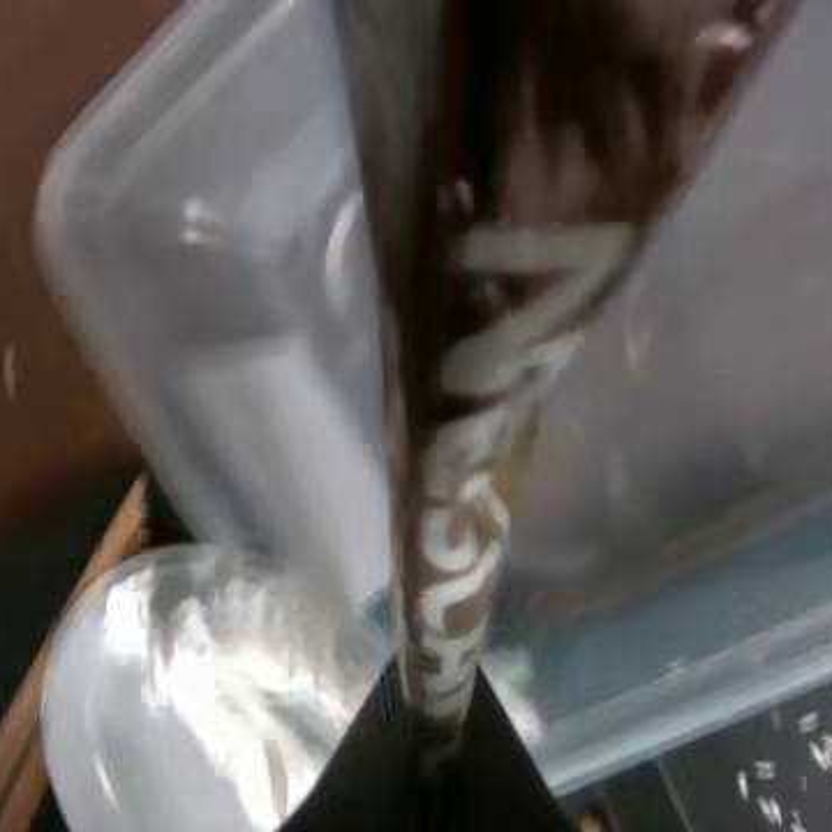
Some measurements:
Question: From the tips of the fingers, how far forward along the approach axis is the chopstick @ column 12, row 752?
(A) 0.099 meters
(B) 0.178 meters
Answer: (B) 0.178 meters

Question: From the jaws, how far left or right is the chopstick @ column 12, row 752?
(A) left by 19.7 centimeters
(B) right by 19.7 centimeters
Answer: (A) left by 19.7 centimeters

